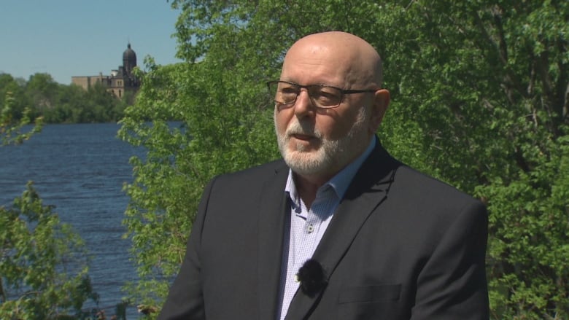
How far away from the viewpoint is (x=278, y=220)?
2.53m

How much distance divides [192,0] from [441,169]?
7081 mm

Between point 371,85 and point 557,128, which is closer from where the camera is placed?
point 371,85

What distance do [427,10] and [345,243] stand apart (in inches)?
419

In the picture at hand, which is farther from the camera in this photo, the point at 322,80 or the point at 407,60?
the point at 407,60

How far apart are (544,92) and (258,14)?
15.6 feet

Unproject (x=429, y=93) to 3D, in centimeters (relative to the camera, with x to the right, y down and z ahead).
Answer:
(199, -91, 1206)

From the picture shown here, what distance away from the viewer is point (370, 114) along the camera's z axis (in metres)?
2.56

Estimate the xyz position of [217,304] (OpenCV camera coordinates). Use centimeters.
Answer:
(-19, 41, 249)

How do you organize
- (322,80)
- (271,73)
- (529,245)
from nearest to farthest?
1. (322,80)
2. (529,245)
3. (271,73)

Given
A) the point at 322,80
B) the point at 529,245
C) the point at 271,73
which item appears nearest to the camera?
the point at 322,80

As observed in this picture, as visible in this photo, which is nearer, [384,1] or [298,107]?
[298,107]

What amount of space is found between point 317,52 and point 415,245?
0.60m

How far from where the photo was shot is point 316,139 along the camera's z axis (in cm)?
245

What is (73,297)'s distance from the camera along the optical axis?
23.6 feet

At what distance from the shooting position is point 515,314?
10977mm

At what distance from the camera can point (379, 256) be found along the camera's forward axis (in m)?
2.35

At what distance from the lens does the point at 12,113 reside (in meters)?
7.36

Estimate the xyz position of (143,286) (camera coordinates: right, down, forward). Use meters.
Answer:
(-2.15, 1.93, 13.34)

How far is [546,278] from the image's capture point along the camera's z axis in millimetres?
10867

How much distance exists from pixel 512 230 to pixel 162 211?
5012 millimetres

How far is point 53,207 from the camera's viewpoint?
7430 mm

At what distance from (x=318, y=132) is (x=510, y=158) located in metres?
10.9
